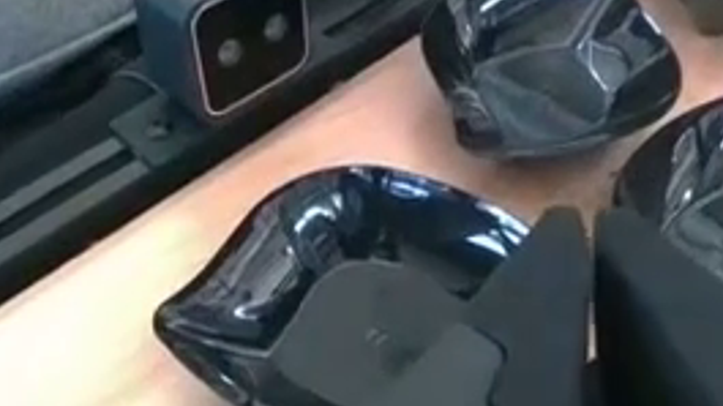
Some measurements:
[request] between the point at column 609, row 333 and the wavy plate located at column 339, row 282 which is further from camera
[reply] the wavy plate located at column 339, row 282
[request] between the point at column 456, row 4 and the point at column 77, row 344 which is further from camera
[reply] the point at column 456, row 4
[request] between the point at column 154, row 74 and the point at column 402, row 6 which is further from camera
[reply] the point at column 402, row 6
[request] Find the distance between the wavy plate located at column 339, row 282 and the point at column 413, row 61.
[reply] 10.9 cm
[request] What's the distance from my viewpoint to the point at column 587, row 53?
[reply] 29.8 cm
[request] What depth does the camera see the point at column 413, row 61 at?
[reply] 32.4 cm
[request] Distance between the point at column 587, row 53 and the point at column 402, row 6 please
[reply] 7.7 cm
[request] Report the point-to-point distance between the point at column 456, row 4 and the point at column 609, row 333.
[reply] 22.7 cm
